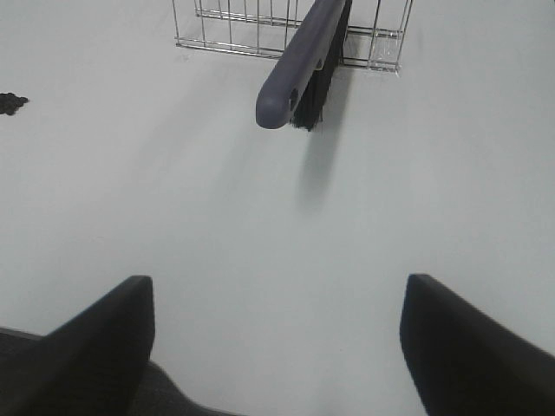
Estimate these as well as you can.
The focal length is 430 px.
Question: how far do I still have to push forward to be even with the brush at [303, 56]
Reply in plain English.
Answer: About 279 millimeters along the axis.

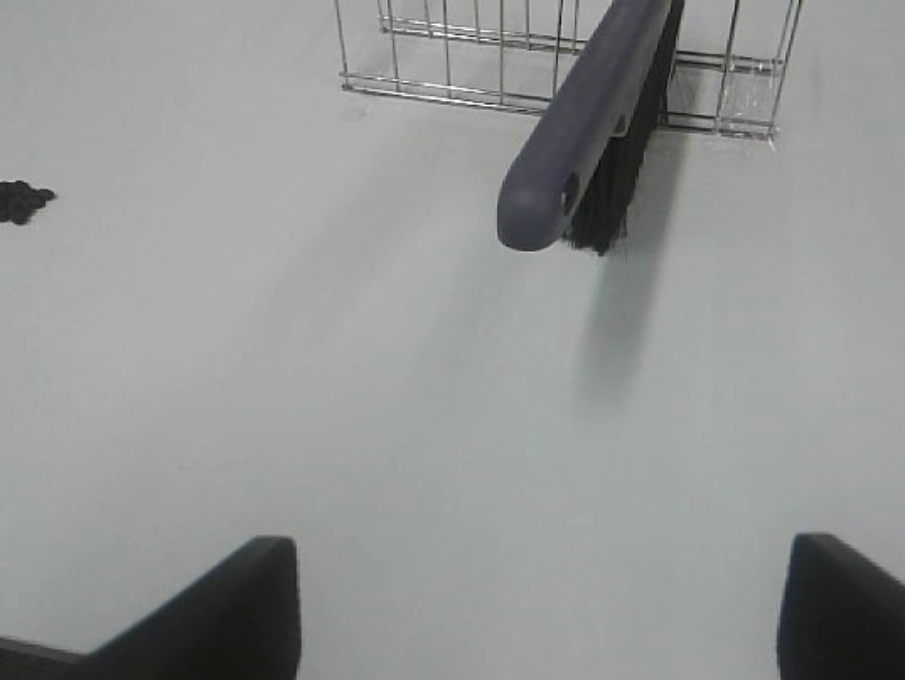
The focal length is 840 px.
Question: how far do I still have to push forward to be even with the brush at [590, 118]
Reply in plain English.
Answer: About 275 millimeters along the axis.

